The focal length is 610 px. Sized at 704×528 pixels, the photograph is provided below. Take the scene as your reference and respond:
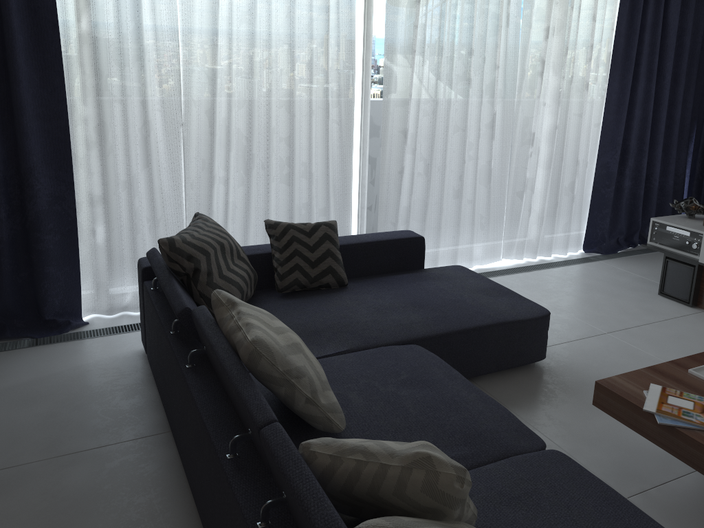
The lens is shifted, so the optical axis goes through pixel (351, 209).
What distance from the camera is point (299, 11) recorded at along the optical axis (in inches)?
147

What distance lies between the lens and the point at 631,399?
218cm

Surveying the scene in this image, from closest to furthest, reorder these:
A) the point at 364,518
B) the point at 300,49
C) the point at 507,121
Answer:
the point at 364,518 → the point at 300,49 → the point at 507,121

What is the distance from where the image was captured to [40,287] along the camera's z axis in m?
3.30

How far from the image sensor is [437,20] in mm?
4041

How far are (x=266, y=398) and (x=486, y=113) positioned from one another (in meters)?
2.92

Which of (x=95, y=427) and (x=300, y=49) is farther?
(x=300, y=49)

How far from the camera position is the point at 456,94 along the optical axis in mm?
4279

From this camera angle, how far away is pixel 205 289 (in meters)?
2.61

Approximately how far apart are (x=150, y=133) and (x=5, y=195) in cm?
80

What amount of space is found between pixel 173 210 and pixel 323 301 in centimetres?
119

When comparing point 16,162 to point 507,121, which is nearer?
point 16,162

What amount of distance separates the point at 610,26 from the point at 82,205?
4.01 metres

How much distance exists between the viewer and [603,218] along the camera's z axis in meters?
5.12

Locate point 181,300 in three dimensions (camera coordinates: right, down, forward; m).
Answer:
(-0.64, 0.34, 2.28)

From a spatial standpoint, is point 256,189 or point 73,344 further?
point 256,189

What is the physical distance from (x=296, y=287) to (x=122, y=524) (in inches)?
54.2

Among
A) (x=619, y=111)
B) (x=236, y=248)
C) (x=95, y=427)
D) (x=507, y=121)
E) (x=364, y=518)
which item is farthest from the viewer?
(x=619, y=111)

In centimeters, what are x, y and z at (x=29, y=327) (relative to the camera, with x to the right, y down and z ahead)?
(-177, 65, 334)

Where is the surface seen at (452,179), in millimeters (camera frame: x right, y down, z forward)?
(726, -223, 4408)

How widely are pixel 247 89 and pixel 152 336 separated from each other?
159 cm

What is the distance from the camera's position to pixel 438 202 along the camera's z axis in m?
4.37

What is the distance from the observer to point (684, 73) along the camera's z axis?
513cm
